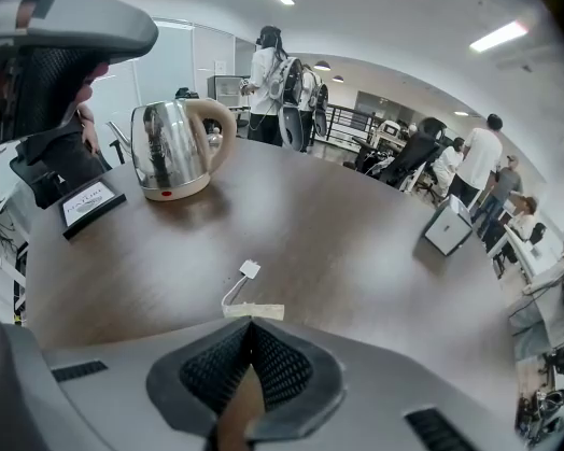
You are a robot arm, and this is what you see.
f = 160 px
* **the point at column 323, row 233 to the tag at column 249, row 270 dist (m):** 0.138
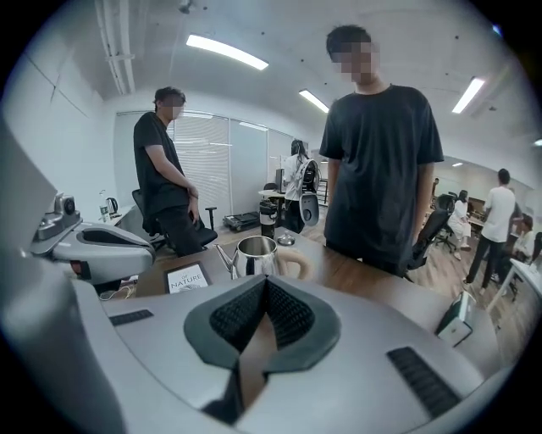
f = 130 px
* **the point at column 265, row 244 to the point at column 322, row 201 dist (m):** 4.821
